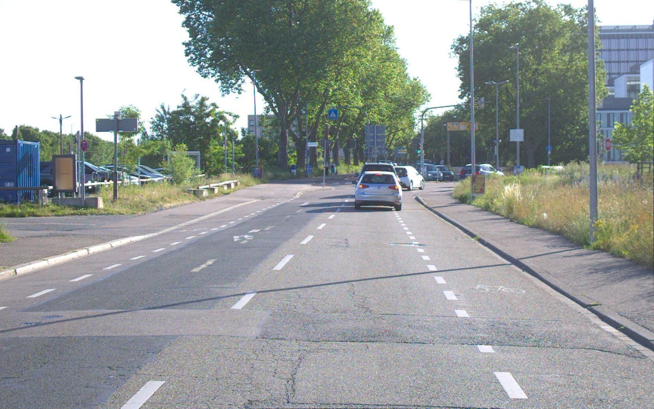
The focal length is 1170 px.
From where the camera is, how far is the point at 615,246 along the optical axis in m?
20.6

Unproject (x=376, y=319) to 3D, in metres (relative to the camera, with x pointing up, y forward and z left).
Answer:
(-1.15, 11.34, -0.51)

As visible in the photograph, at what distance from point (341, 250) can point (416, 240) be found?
3.09 metres

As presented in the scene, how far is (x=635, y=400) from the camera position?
25.6ft

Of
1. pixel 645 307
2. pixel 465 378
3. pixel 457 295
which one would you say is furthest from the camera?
pixel 457 295

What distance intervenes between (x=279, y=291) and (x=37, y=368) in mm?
5280

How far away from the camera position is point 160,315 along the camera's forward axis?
11.6 m

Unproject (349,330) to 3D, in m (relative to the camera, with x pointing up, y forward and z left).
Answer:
(-1.19, 10.73, -0.23)

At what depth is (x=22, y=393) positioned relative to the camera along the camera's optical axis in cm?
781

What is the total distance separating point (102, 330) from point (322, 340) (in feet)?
6.88

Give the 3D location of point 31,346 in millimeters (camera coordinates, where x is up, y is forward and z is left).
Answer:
(-1217, 9770, 2457)

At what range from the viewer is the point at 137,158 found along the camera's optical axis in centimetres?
5418

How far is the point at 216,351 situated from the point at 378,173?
1326 inches

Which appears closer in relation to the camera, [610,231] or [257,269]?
[257,269]

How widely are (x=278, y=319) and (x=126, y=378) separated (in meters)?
3.32

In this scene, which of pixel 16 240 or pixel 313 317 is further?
pixel 16 240

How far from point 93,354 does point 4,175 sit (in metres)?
32.5

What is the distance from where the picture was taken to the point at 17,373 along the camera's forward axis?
27.9 ft

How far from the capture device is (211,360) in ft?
29.4

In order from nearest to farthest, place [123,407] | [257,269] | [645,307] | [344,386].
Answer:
[123,407]
[344,386]
[645,307]
[257,269]

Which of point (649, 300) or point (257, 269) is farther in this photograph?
point (257, 269)

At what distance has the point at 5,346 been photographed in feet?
32.3

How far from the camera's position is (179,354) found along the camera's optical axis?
9.25 m
